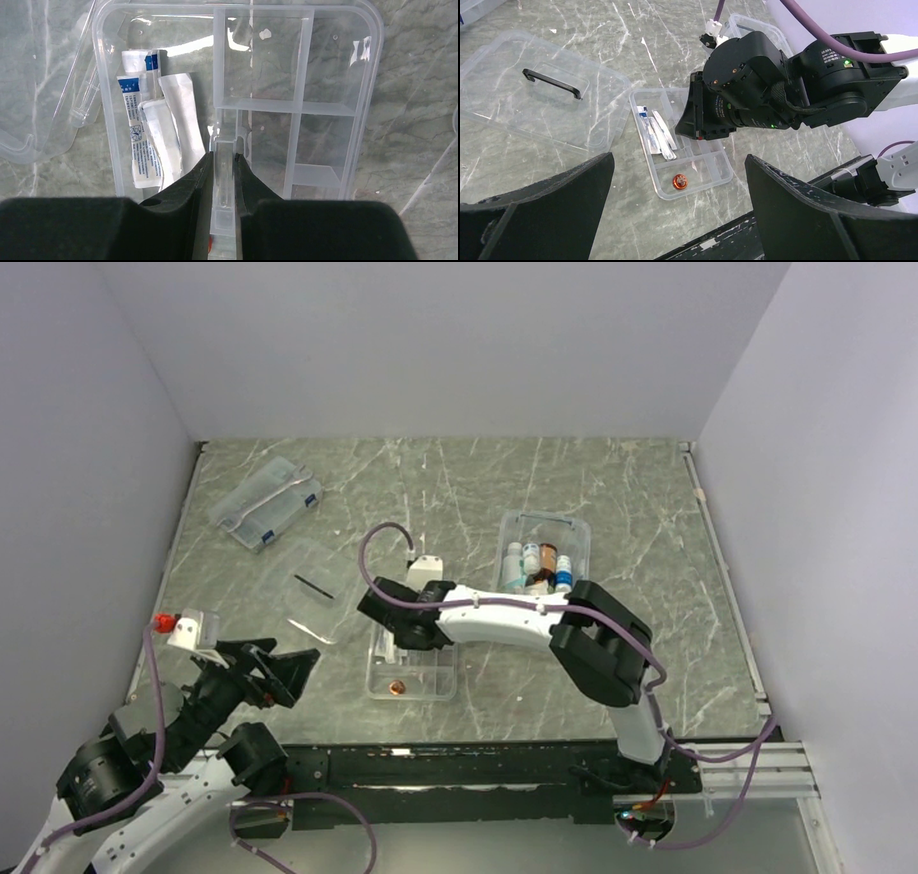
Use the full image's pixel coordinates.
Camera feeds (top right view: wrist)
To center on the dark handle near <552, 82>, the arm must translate left.
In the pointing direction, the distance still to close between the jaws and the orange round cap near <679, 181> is 11 cm.
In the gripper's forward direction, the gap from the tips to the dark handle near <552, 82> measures 19 cm.
